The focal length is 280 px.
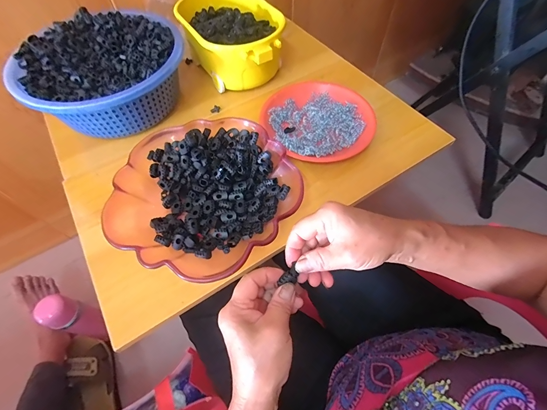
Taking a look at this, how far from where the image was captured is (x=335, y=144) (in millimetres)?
473

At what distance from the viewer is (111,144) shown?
0.50 m

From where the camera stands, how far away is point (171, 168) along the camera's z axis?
42.3 cm

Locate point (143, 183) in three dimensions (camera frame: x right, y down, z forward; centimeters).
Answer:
(-19.3, -3.1, 41.6)

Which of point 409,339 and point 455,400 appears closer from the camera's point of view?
point 455,400

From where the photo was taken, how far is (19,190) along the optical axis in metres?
0.74

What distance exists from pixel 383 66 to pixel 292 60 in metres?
0.98

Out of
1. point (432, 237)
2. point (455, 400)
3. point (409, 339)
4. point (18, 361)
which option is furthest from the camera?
point (18, 361)

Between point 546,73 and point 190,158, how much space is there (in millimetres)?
1423

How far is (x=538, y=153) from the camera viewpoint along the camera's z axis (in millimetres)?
1089

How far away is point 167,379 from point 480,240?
1.654 ft

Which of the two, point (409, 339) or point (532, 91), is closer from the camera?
point (409, 339)

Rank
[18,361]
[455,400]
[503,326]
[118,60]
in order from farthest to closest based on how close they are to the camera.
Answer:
[18,361] > [118,60] > [503,326] > [455,400]

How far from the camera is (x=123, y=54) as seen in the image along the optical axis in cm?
48.1

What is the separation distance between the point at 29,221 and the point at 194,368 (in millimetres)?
706

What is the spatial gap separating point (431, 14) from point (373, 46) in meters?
0.24

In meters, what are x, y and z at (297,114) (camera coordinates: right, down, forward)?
(0.044, -0.166, 0.515)

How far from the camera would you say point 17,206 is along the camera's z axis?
0.77 metres

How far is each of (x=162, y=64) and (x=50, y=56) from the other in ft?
0.64

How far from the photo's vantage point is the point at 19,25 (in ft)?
1.77

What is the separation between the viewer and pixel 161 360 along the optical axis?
30.26 inches

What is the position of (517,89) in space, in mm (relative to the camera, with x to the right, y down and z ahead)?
(994, -470, 1144)
